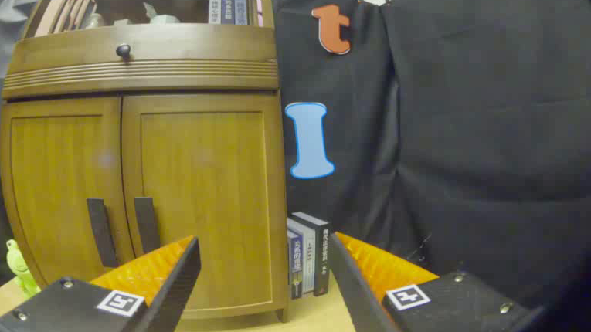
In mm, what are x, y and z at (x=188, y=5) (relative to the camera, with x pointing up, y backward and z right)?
(693, -689, -393)

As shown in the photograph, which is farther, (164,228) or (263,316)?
(263,316)

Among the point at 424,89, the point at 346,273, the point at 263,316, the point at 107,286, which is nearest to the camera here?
the point at 107,286

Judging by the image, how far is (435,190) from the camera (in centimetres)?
85.9

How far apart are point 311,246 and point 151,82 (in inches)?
22.44

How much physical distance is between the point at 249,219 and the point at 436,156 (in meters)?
0.757

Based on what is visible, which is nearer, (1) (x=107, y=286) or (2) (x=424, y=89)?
(1) (x=107, y=286)

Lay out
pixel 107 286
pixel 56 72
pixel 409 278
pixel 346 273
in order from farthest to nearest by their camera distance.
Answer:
pixel 56 72 → pixel 346 273 → pixel 409 278 → pixel 107 286

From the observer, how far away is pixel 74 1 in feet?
1.252

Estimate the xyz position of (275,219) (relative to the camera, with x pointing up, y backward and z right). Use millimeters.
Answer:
(-115, -454, -35)

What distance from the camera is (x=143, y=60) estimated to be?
340 mm

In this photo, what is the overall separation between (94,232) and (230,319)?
0.427 metres

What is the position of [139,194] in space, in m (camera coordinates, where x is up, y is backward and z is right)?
(-0.062, -0.357, -0.259)

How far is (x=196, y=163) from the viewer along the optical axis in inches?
15.55

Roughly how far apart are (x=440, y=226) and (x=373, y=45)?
99.6 cm

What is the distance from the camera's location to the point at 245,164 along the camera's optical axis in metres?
0.428

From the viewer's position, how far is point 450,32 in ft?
2.380

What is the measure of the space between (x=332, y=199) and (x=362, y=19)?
1072mm

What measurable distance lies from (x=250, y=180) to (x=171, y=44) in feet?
1.061

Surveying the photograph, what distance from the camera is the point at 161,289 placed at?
8.5 centimetres

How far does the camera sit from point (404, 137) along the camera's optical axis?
3.201 ft

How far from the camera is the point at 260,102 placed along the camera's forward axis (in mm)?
430

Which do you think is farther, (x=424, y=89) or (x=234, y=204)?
(x=424, y=89)
